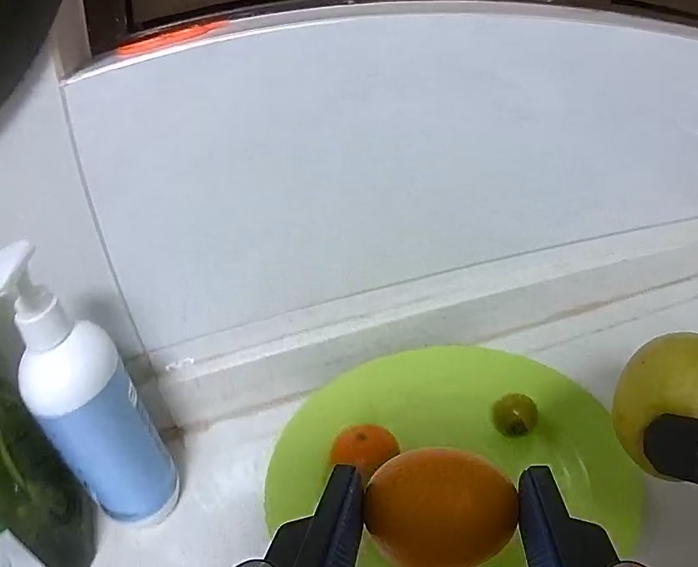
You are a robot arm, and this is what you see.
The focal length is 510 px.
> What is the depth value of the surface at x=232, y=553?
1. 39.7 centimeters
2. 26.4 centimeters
2
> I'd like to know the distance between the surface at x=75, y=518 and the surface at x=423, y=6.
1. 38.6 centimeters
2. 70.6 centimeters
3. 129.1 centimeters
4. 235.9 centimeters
1
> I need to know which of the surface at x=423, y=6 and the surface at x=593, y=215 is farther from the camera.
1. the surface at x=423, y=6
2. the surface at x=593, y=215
2
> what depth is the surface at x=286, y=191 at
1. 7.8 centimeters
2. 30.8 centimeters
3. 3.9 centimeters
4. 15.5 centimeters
2
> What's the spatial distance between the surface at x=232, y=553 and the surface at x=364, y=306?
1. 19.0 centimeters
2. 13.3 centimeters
1
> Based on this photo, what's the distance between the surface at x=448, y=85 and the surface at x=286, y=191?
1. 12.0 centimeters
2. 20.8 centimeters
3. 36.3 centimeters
1
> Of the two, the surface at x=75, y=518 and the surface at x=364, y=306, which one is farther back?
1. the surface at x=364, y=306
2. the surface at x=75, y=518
1
